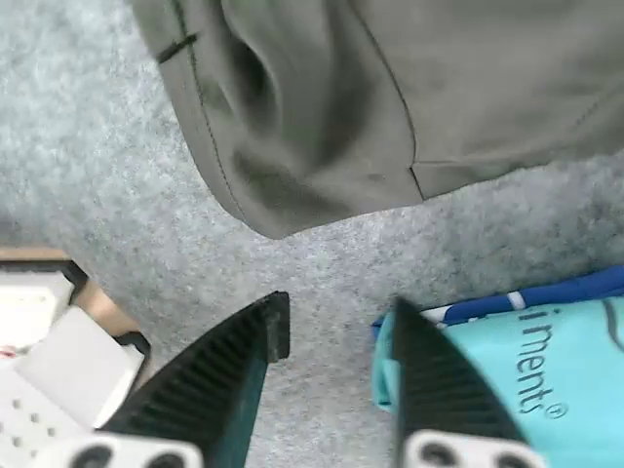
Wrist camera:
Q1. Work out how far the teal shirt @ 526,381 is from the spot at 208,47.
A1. 208 millimeters

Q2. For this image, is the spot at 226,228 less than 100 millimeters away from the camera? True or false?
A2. False

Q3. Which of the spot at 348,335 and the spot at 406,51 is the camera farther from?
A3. The spot at 348,335

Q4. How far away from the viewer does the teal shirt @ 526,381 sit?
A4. 210 millimeters

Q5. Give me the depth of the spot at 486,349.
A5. 192 millimeters

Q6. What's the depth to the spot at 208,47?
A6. 181 millimeters

